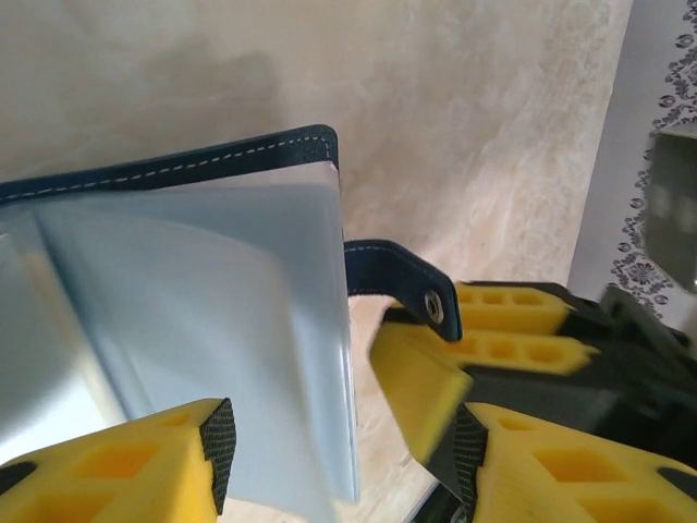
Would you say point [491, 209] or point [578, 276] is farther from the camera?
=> point [578, 276]
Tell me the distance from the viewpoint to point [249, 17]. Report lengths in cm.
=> about 12.0 cm
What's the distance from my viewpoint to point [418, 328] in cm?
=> about 13.7 cm
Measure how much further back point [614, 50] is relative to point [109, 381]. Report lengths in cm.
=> about 29.9 cm
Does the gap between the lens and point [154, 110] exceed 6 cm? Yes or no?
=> yes
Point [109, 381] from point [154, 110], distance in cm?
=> about 7.3 cm
